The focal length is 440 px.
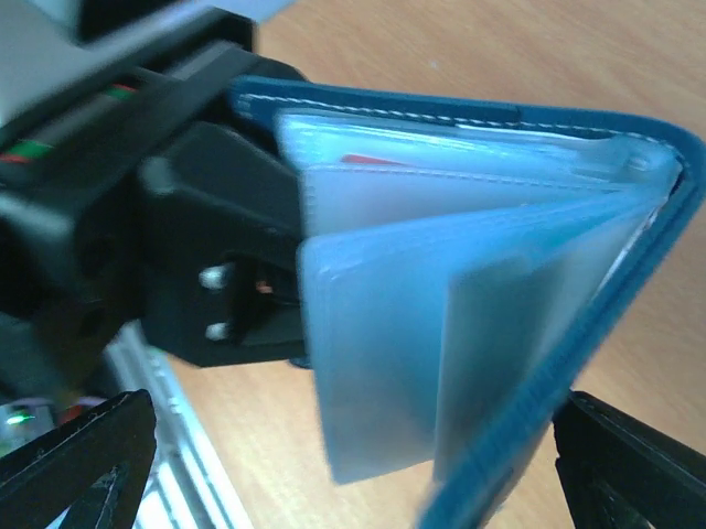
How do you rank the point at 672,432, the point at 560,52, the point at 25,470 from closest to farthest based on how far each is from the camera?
the point at 25,470, the point at 672,432, the point at 560,52

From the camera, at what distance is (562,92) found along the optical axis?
0.41 metres

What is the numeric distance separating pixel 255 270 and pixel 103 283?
0.130ft

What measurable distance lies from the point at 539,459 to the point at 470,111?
1.040 ft

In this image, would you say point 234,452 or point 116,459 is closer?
point 116,459

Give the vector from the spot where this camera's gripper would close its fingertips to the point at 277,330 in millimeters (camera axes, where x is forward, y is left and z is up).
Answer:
(19, 20, 16)

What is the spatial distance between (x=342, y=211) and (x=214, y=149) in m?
0.03

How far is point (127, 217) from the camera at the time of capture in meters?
0.08

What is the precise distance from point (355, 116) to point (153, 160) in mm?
39

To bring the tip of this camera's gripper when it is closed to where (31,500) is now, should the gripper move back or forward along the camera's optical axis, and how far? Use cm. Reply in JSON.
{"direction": "back", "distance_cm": 3.5}

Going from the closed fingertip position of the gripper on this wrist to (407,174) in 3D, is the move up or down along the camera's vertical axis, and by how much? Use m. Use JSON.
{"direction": "up", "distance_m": 0.049}

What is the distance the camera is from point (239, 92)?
9.2 centimetres

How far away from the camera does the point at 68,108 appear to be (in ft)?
0.26

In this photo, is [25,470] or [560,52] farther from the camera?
[560,52]

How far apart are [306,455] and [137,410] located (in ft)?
0.97

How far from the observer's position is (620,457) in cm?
7.1

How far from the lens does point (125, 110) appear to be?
80 millimetres

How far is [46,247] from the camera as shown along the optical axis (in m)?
0.07

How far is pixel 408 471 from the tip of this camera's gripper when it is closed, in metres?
0.27

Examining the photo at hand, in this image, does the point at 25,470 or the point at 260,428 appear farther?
the point at 260,428

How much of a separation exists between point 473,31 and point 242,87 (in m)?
0.45

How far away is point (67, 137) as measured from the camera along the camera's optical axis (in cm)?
7.3

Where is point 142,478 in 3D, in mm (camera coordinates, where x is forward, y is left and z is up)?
(91, 44, -46)

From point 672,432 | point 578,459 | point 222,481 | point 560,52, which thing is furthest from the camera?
point 560,52

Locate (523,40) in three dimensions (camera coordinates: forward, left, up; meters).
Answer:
(0.444, -0.179, 0.228)

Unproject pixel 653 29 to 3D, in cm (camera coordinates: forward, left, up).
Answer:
(41.6, -29.5, 22.5)

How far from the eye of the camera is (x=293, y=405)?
1.211 feet
